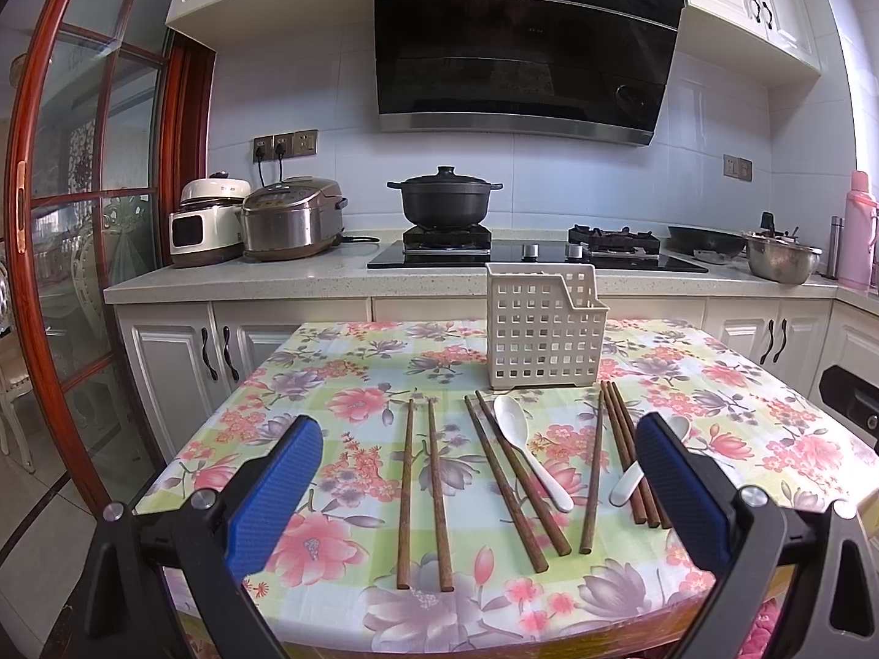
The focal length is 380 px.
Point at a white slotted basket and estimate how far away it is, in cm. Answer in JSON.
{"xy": [547, 316], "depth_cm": 44.7}
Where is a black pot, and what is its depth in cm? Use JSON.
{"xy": [444, 200], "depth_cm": 87.6}
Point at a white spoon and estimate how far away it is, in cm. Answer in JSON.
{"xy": [509, 413], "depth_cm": 39.2}
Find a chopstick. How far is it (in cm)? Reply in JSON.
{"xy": [512, 505], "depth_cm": 27.8}
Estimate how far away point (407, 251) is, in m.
0.892
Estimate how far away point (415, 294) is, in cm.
69.8
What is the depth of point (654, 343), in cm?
63.2
